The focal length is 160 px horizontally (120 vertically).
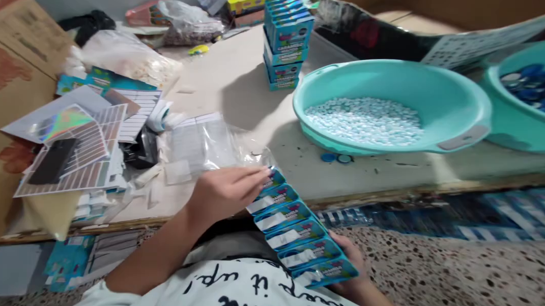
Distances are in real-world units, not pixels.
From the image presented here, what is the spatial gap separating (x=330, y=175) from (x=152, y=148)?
461 millimetres

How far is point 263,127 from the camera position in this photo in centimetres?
47.5

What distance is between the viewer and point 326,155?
0.432 meters

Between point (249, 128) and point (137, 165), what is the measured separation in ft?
1.120

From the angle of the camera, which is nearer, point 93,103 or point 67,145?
point 67,145

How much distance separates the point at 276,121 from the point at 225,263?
1.438 feet

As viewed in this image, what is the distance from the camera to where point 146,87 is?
1.429 feet

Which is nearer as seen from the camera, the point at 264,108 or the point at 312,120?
the point at 312,120

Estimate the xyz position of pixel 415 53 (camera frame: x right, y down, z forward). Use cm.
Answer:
(29.5, -28.6, 46.8)

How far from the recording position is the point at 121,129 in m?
0.347

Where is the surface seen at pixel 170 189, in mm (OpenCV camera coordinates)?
(-255, 122, 354)

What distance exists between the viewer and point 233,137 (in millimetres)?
448

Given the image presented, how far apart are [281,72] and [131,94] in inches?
17.93

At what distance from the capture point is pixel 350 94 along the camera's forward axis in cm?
52.8

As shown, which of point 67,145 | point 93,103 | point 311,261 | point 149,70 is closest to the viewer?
point 311,261

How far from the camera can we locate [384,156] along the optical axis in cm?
44.9

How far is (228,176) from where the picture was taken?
7.80 inches

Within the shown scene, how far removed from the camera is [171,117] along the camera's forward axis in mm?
464

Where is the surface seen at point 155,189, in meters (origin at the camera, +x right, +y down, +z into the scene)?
(-0.292, 0.125, 0.345)

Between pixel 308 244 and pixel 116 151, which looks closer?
pixel 308 244

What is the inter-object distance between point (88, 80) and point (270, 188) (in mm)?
687

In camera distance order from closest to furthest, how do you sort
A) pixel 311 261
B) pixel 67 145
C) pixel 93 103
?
pixel 311 261 → pixel 67 145 → pixel 93 103

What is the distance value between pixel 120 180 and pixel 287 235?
399 mm
